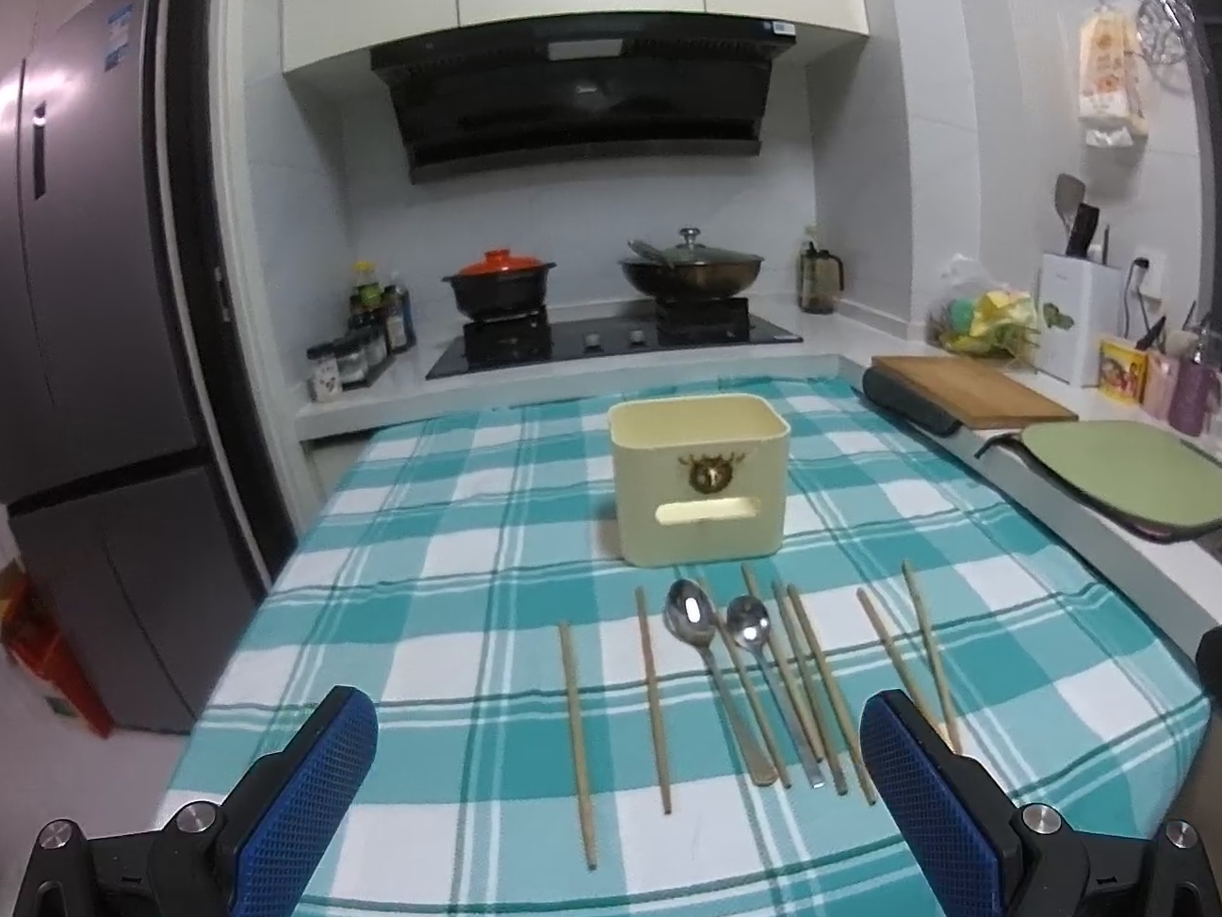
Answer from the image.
Does the cream utensil box @ column 701, row 467 fit in 0.2 m of space side to side? Return a boolean. Answer: true
What's the depth of the cream utensil box @ column 701, row 467 in this frame? In m, please. Just the number. Answer: 0.492
Which is farther out, the wooden board @ column 973, row 390 or the pot @ column 685, row 271? Answer: pot
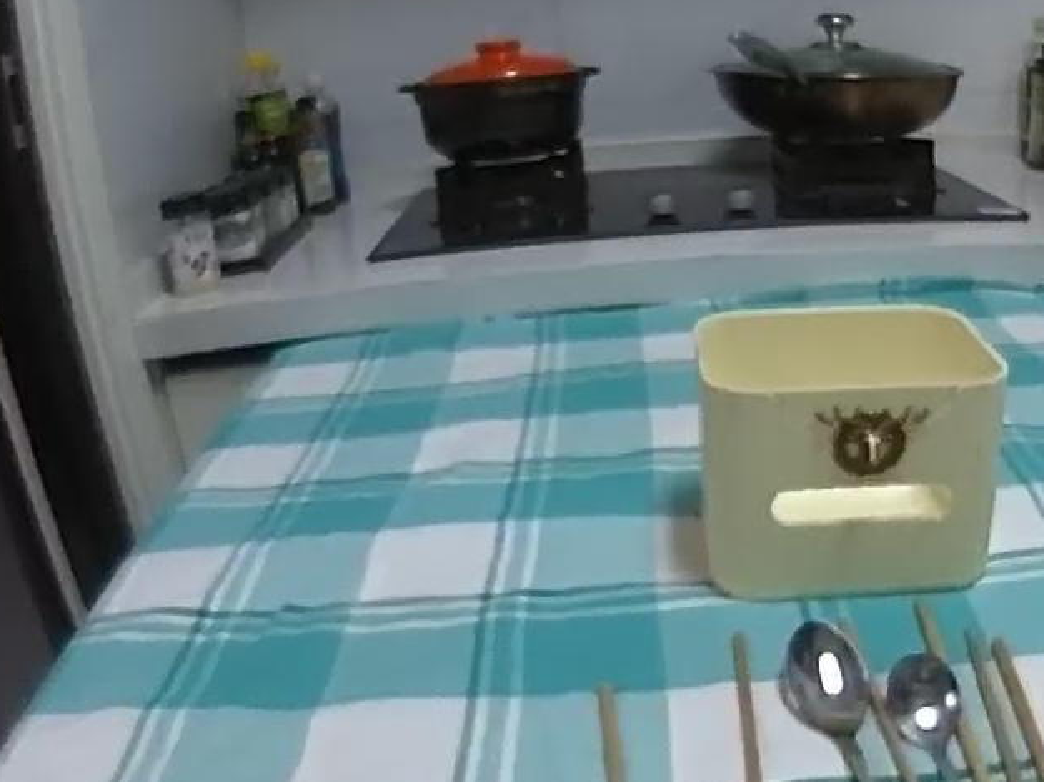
What's the depth of the cream utensil box @ column 853, row 431 in this frame? In m, please. Just the number. Answer: 0.498
